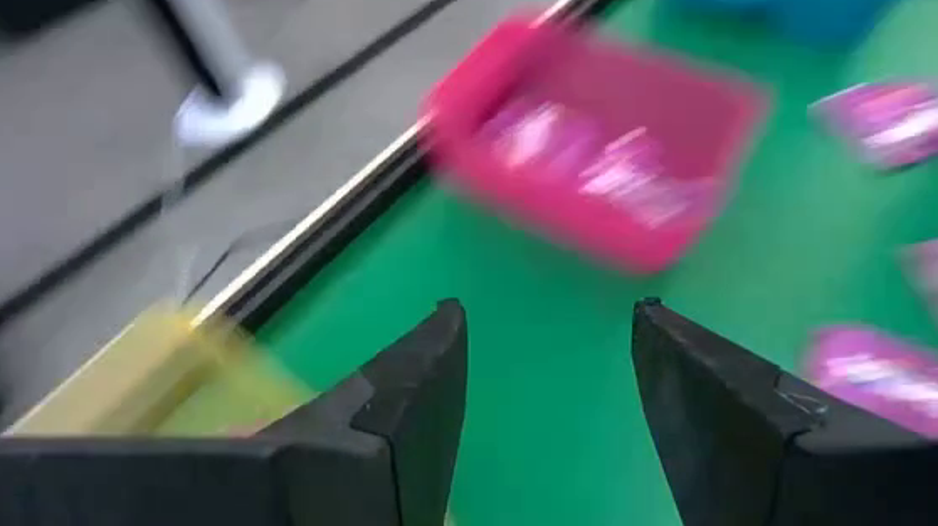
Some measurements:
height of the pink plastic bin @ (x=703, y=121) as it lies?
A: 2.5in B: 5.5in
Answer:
A: 2.5in
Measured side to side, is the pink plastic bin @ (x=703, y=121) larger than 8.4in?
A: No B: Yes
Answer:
A: No
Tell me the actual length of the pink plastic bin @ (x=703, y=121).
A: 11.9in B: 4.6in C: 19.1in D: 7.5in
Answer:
D: 7.5in
